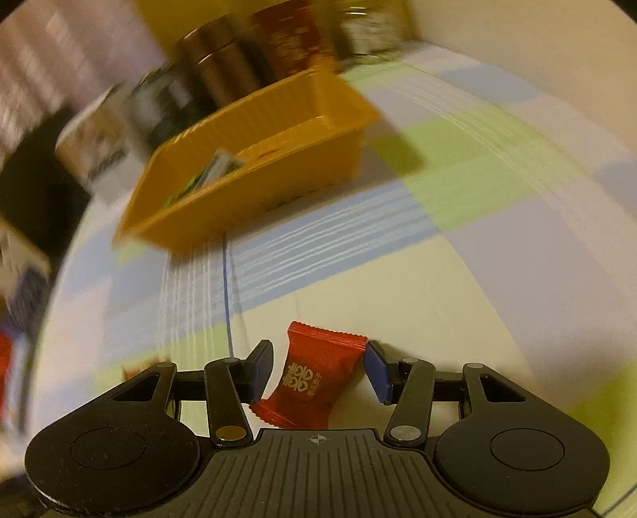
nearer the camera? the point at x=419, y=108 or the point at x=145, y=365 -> The point at x=145, y=365.
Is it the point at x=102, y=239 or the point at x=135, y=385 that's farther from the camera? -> The point at x=102, y=239.
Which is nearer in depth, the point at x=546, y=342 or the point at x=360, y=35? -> The point at x=546, y=342.
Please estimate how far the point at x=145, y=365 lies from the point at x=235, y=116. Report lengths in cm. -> 32.5 centimeters.
